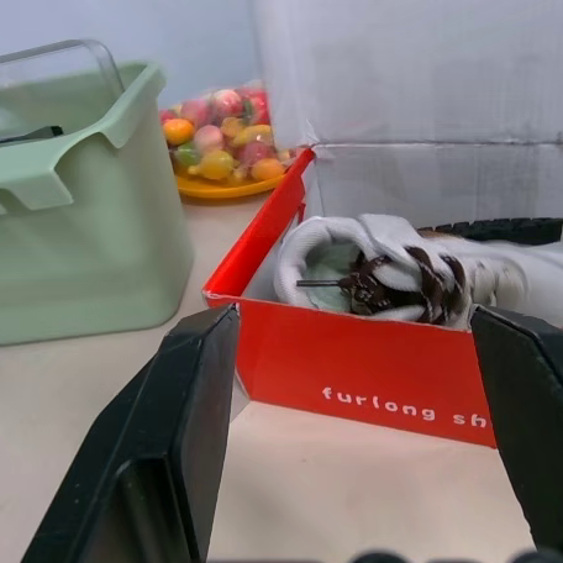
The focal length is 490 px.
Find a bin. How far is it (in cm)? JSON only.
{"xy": [33, 233], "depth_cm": 26.3}
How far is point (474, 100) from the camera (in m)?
0.271
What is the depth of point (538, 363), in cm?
7.3
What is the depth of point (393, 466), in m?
0.224
